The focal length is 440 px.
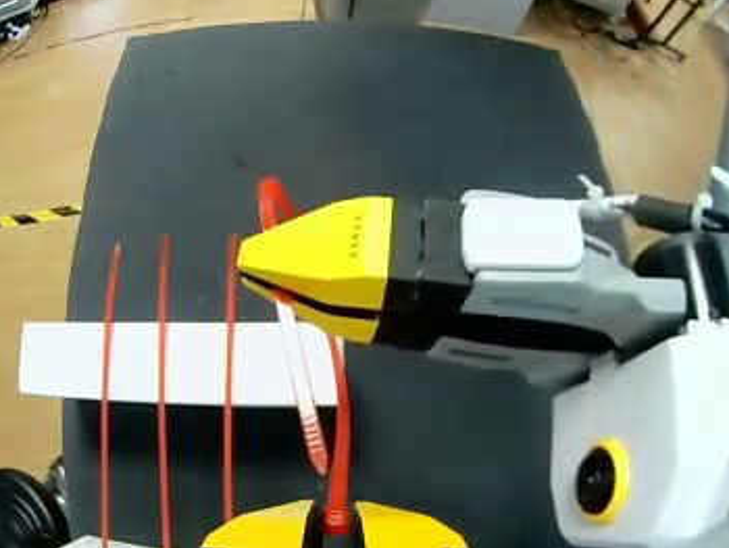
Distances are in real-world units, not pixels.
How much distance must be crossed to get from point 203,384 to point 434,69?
0.502 meters

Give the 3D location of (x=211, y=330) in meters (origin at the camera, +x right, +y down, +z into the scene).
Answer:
(-0.115, 0.041, 0.317)

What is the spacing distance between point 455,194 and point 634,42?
2.341 m

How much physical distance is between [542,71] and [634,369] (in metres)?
0.630

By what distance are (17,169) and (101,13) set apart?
2.948ft

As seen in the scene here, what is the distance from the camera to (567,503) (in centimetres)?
12.7

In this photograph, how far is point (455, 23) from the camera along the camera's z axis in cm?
165.6

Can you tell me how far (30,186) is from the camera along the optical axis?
4.085 feet

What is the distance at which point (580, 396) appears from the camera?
141 mm

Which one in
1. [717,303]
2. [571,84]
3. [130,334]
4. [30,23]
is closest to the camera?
[717,303]

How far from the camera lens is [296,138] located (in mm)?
503

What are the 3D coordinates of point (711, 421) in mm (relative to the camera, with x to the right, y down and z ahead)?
(92, 36, 84)

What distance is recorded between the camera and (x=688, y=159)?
169.0 cm

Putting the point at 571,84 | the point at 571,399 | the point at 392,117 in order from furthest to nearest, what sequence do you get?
the point at 571,84 > the point at 392,117 > the point at 571,399

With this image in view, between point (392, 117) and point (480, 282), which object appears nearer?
point (480, 282)

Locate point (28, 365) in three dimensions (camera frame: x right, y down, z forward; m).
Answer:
(-0.280, 0.070, 0.285)

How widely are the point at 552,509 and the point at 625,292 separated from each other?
41.8cm

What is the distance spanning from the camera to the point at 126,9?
1569mm

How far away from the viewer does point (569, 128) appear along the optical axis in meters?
0.569

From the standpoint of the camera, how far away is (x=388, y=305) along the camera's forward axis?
4.90 inches

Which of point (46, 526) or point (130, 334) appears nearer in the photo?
point (130, 334)

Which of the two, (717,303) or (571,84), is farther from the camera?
(571,84)

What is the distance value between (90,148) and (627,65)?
8.170ft
